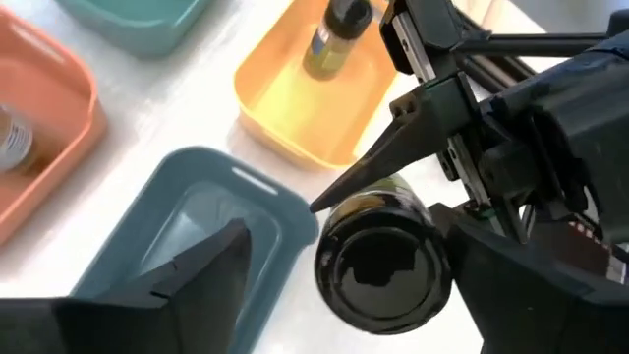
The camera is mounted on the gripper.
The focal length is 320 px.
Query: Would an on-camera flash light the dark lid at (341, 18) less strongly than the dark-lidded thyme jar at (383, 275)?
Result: Yes.
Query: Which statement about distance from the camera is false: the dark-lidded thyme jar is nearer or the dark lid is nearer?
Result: The dark lid is nearer.
